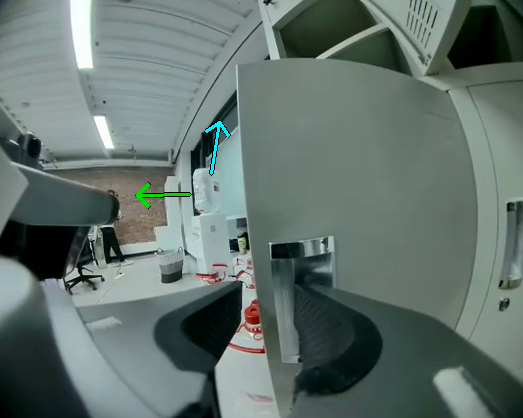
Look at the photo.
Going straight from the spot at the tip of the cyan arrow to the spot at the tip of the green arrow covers 10.4 ft.
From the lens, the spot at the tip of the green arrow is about 11.6 ft away.
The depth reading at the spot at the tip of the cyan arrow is 8.2 ft.
